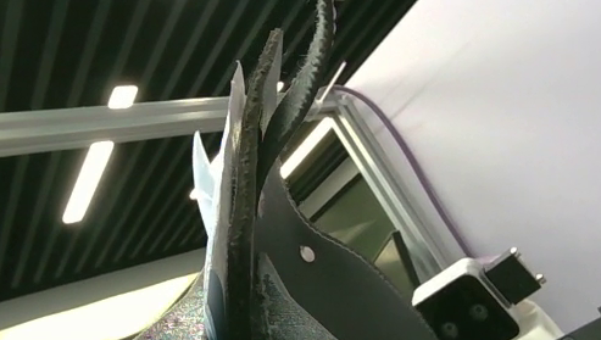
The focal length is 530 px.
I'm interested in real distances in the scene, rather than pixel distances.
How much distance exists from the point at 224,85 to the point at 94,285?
2226mm

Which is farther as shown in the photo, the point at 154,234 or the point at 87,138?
the point at 154,234

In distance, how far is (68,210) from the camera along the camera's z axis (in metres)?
2.93

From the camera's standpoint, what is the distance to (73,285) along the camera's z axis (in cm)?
386.5

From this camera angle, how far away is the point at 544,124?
0.59 meters

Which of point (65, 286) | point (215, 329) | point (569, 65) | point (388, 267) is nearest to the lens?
point (215, 329)

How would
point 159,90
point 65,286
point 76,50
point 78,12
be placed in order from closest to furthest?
point 78,12
point 76,50
point 159,90
point 65,286

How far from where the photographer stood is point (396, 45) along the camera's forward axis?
0.72 meters

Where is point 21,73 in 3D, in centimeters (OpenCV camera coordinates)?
(-109.7, -37.9, 198.9)

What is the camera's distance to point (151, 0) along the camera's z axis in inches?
77.99

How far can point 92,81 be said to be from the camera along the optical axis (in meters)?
2.19

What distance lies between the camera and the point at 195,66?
7.943 ft

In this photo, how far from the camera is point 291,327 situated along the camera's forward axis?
3.53 inches

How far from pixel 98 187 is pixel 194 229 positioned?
4.362ft

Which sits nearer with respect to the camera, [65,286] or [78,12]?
[78,12]

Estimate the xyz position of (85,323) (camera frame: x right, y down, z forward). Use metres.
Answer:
(-1.694, 1.211, 3.978)

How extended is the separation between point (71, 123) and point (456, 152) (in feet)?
1.49

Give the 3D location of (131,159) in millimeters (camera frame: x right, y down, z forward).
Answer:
(-937, -60, 2841)

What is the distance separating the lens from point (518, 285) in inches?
10.66

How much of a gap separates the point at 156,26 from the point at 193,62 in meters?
0.32

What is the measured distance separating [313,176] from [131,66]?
2.38 meters

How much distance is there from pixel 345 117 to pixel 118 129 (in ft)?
1.12

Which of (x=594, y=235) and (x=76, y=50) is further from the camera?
(x=76, y=50)
